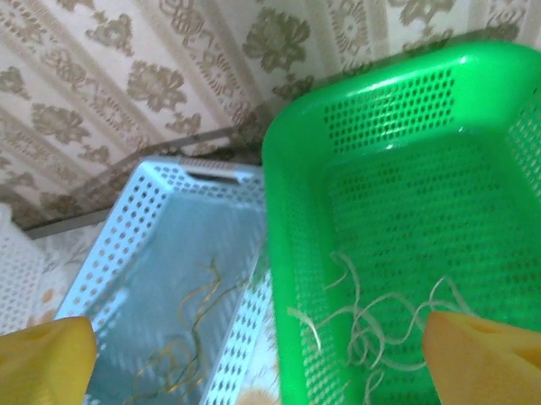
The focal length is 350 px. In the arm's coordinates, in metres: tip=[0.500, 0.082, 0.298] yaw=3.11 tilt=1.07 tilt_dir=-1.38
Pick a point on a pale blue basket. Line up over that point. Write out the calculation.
Pale blue basket: pixel (185, 212)
Going straight down, the gripper lands at: (375, 400)
Offset right in the picture ≈ -0.210 m
Offset up in the picture ≈ 0.235 m
Picture right, in the arm's axes = (cos(yaw), sin(yaw)) = (cos(3.11), sin(3.11)) = (-1.000, 0.032)
Picture up, in the arm's axes = (-sin(yaw), cos(yaw)) = (-0.032, -1.000)
Move = offset right × picture right + offset up × picture up = -0.210 × (-1.000, 0.032) + 0.235 × (-0.032, -1.000) = (0.202, -0.242) m
Goal = tip + move = (0.500, 0.082) + (0.202, -0.242) = (0.702, -0.160) m
Length of the move = √(0.202² + (-0.242)²) = 0.315 m
Lined up before the move (within 0.02 m)? 0.315 ≥ 0.02, so no
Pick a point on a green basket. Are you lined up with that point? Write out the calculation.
Green basket: pixel (401, 167)
Going straight down, the gripper lands at: (375, 400)
Offset right in the picture ≈ 0.074 m
Offset up in the picture ≈ 0.226 m
Picture right, in the arm's axes = (cos(yaw), sin(yaw)) = (cos(3.11), sin(3.11)) = (-1.000, 0.032)
Picture up, in the arm's axes = (-sin(yaw), cos(yaw)) = (-0.032, -1.000)
Move = offset right × picture right + offset up × picture up = 0.074 × (-1.000, 0.032) + 0.226 × (-0.032, -1.000) = (-0.081, -0.224) m
Goal = tip + move = (0.500, 0.082) + (-0.081, -0.224) = (0.419, -0.142) m
Length of the move = √((-0.081)² + (-0.224)²) = 0.238 m
Lined up (within 0.02 m)? 0.238 ≥ 0.02, so no
